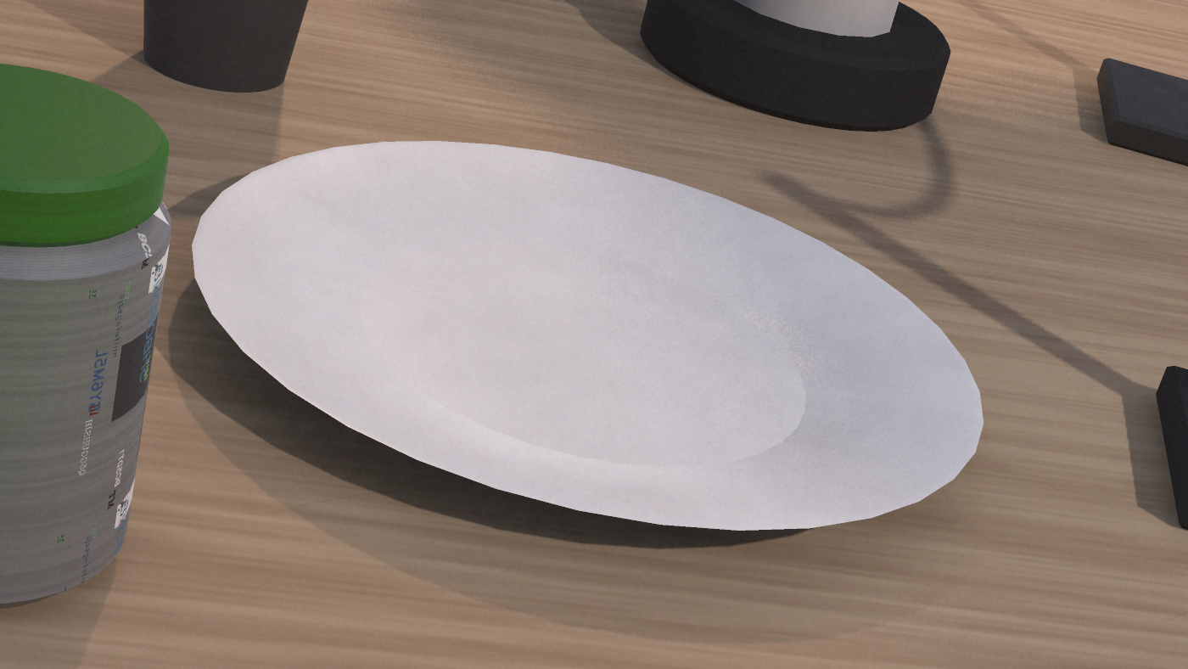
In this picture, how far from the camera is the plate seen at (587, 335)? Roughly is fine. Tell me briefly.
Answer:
About 62 cm.
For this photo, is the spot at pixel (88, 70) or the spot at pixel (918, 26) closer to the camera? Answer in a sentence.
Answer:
The spot at pixel (88, 70) is closer to the camera.
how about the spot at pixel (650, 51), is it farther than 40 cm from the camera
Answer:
yes
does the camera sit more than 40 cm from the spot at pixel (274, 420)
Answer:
yes
